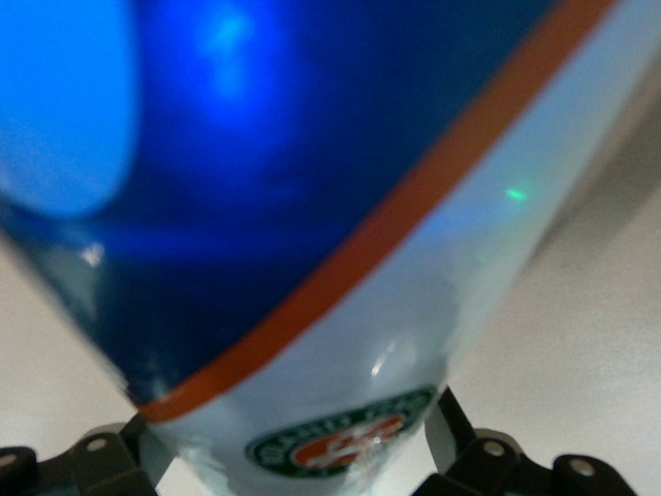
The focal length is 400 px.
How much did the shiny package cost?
I can't tell the price from the photo.
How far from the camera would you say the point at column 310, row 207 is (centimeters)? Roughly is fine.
12 cm
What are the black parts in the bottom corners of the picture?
The gripper's fingers
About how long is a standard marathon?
About 42.2 kilometres
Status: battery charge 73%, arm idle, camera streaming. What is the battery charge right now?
The battery charge is 73%.
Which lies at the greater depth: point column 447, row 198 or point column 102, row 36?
Point column 447, row 198
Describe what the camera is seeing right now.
A shiny package, blue with an orange stripe and a whitish section, fills most of the view very close to the camera. Black gripper parts with screws show at the two bottom corners. The background is a plain, pale surface with a shadow on the right.
